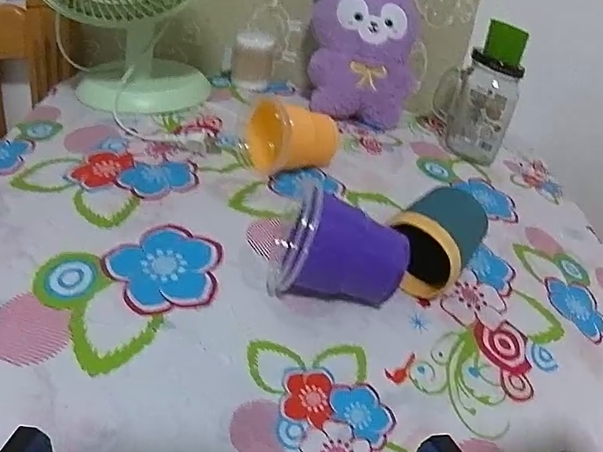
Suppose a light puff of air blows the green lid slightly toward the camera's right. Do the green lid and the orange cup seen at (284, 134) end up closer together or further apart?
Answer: further apart
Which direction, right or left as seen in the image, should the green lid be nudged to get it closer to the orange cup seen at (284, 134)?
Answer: left
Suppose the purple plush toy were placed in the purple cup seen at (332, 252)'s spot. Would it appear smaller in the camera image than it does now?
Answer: no
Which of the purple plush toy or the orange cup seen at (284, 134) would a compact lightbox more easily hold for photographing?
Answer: the orange cup
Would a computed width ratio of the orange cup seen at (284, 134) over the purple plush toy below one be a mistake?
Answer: no
